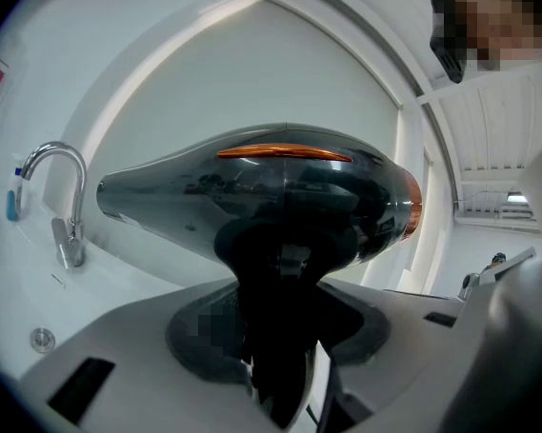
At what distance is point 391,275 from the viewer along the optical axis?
748 mm

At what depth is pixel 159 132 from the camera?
1.235 ft

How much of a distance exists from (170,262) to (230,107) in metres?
0.603

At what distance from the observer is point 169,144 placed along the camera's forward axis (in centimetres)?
39.5

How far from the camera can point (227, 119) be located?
1.473 feet

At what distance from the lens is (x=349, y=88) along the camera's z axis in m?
0.632

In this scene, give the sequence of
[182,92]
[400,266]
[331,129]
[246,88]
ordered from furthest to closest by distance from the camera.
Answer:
1. [400,266]
2. [331,129]
3. [246,88]
4. [182,92]

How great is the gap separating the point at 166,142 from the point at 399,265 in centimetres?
142.7

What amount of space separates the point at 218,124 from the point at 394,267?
49.32 inches

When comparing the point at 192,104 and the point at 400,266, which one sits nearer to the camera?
the point at 192,104

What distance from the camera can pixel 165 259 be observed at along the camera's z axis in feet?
1.404

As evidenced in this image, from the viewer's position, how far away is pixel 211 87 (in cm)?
41.0

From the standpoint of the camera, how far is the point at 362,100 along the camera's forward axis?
0.678 metres

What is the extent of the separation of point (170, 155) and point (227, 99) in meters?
0.298

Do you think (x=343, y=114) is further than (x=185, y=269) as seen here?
Yes

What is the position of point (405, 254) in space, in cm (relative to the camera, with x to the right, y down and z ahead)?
(95.1, 28.7, 78.5)

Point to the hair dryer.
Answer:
[266,198]

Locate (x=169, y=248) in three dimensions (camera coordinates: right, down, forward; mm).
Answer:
(-346, 114, 431)
